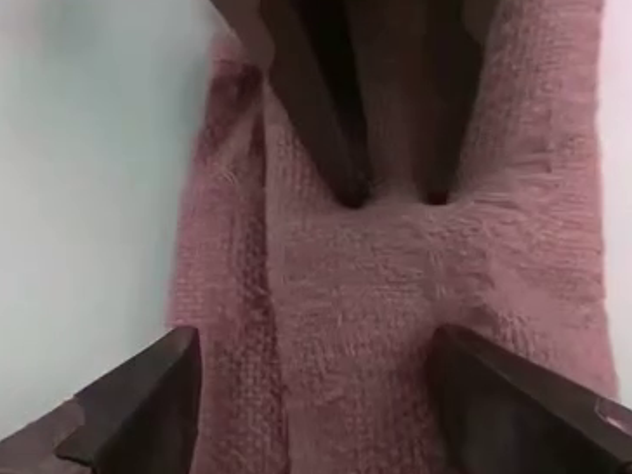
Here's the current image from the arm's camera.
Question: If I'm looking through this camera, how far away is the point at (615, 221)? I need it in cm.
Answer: 16.8 cm.

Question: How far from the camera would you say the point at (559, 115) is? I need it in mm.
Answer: 142 mm.

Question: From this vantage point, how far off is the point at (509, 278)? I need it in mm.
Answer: 126 mm.

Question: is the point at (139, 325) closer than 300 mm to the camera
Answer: Yes.

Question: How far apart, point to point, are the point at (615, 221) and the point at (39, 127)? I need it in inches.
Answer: 6.3 in.

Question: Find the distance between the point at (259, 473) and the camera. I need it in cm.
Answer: 12.3 cm.

